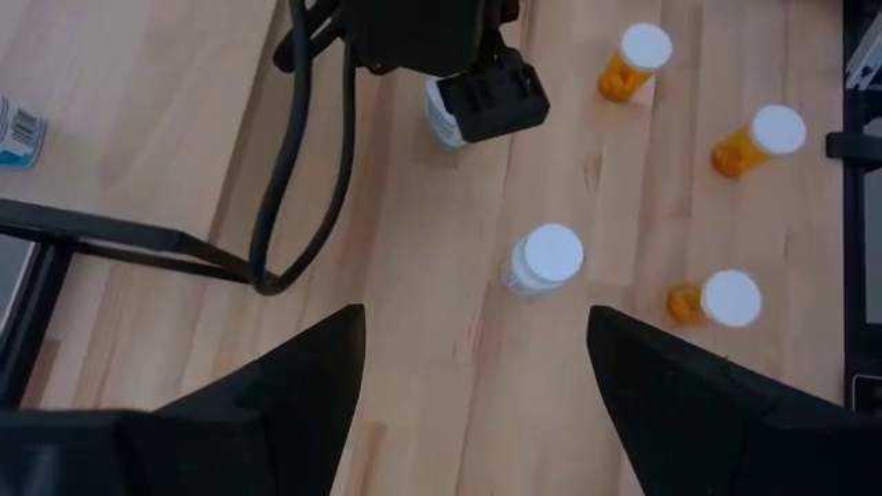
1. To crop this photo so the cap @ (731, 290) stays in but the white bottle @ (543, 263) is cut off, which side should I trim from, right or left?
left
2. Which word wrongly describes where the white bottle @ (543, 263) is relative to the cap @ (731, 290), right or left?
right
